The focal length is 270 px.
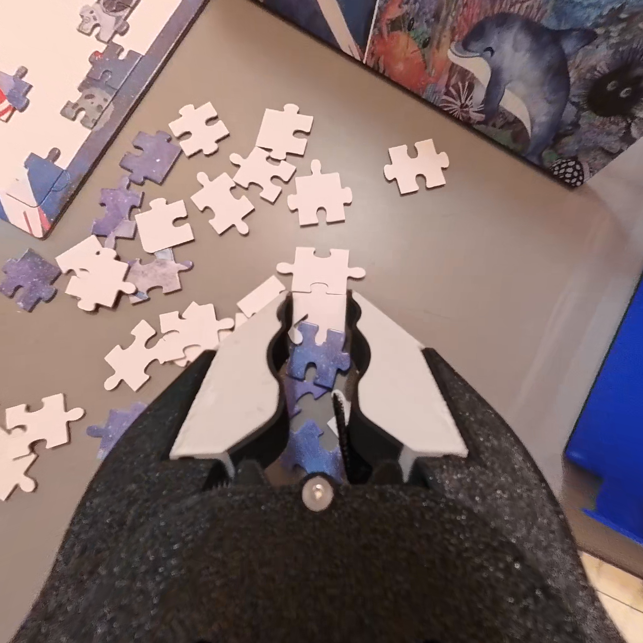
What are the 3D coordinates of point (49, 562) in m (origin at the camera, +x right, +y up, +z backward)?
(-0.141, -0.125, -0.140)

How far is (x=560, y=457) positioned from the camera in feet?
0.449

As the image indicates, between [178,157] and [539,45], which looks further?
[178,157]

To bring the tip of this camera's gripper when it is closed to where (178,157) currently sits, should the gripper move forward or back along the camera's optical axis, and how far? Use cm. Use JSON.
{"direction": "forward", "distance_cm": 2.0}

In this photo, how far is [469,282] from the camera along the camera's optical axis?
0.153m

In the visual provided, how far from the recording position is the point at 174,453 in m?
0.063

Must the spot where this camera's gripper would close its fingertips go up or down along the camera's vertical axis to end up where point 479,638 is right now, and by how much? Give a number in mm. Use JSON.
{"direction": "down", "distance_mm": 58}

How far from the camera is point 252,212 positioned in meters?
0.165

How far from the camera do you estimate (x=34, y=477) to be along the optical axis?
0.147 meters

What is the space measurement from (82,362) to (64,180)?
11.8 centimetres

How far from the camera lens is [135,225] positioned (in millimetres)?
166

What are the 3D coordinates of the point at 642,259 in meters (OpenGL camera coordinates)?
(0.178, 0.034, -0.150)

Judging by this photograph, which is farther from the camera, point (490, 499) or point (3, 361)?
point (3, 361)

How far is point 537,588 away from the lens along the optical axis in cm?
4.1

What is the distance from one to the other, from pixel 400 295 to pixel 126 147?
19.9 centimetres

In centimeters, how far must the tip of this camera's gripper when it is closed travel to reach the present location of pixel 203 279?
7.0

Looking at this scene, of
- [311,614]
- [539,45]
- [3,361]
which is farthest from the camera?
[3,361]

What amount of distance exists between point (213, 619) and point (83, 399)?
0.541 feet

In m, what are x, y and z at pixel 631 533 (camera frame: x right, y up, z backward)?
(0.106, -0.072, -0.092)

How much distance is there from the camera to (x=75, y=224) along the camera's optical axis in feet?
0.555

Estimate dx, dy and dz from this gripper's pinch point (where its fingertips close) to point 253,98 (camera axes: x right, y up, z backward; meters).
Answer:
(-0.044, 0.131, -0.024)

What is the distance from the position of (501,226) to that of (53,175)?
280 millimetres

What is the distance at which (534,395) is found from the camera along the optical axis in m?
0.142

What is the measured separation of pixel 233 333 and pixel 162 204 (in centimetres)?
12.0

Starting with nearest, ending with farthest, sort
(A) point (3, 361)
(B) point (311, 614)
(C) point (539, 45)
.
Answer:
1. (B) point (311, 614)
2. (C) point (539, 45)
3. (A) point (3, 361)

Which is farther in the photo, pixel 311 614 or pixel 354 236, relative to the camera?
pixel 354 236

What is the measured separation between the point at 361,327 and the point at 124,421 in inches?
5.61
